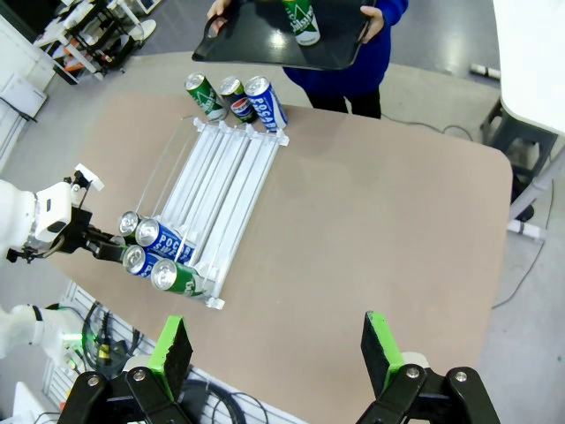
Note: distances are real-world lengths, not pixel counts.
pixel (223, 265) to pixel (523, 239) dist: 5 ft
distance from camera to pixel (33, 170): 8 ft
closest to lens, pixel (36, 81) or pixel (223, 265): Pixel (223, 265)
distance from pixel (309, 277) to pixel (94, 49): 9 ft
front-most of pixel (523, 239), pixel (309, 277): Pixel (309, 277)
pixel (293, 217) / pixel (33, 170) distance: 11 ft
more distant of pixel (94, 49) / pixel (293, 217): Pixel (94, 49)
